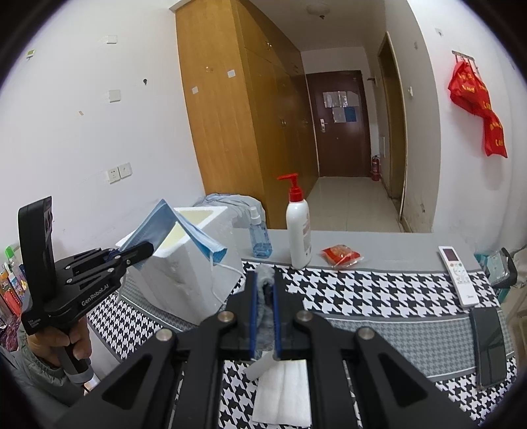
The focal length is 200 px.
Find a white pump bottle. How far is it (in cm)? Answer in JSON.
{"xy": [298, 238], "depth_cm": 39.3}
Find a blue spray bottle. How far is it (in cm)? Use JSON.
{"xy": [260, 241], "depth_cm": 47.6}
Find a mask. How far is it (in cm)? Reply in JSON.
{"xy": [199, 237], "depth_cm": 21.3}
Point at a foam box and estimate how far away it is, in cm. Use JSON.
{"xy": [184, 274], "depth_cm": 27.5}
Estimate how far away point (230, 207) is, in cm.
148.8
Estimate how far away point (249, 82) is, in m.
1.218
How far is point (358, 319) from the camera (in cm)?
27.9
